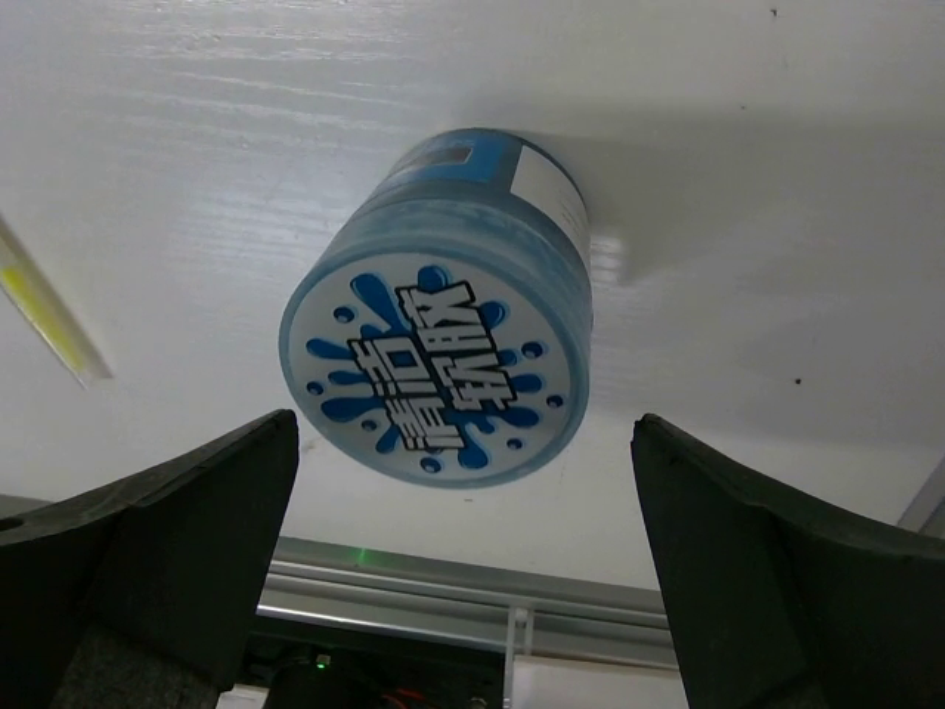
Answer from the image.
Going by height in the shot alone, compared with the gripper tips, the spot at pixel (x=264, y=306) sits higher.
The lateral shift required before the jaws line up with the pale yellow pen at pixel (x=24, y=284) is 0.159 m to the left.
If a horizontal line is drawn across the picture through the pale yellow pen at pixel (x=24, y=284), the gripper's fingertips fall below it.
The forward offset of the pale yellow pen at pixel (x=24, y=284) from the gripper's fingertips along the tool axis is 0.067 m.
